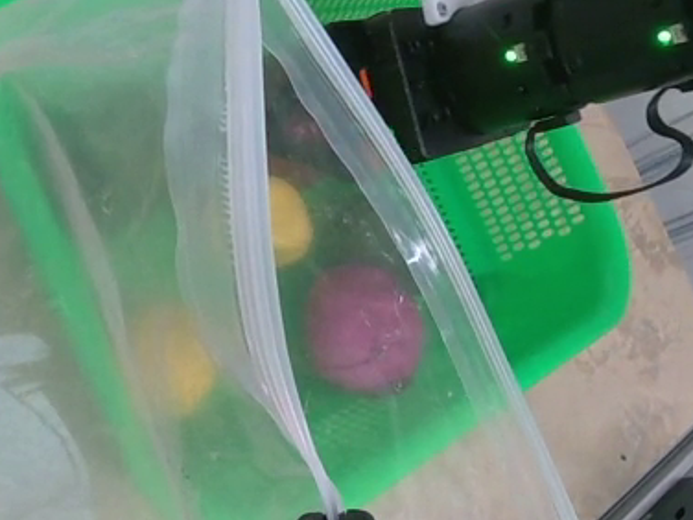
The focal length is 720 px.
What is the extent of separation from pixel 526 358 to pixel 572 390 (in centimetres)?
18.7

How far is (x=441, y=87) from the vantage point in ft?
1.055

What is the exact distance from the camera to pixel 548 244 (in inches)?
20.40

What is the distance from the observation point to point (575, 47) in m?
0.283

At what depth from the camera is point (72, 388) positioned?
347 millimetres

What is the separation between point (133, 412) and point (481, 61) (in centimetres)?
21.8

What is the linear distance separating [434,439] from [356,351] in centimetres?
6.0

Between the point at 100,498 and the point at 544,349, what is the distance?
25.4 cm

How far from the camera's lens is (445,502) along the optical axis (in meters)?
0.458

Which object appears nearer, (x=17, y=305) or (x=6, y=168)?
(x=6, y=168)

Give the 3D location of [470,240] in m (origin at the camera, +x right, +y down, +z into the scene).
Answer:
(0.093, -0.014, 0.547)

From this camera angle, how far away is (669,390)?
648 millimetres

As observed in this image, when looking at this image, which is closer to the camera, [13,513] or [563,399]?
[13,513]

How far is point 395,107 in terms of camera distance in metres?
0.310

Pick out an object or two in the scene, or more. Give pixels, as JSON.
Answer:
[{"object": "zipper", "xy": [273, 321]}]

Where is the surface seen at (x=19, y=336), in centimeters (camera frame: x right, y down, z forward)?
(-15.8, 3.7, 34.0)

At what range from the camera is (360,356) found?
1.227 ft
